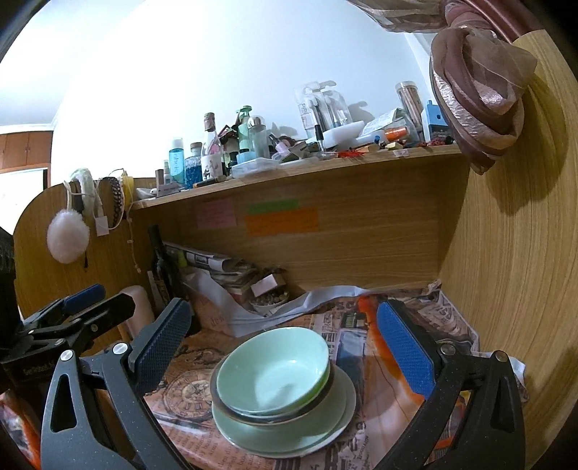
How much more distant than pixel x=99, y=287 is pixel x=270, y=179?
Around 175 millimeters.
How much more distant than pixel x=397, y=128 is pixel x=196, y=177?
Around 149 millimeters.
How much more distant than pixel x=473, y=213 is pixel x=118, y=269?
Around 188 millimeters.
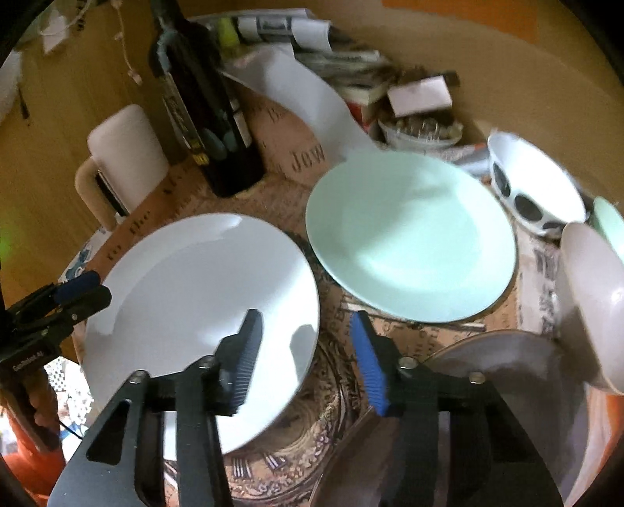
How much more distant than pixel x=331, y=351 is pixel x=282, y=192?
Around 91 millimeters.
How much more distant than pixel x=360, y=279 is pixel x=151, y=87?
Around 55 millimeters.
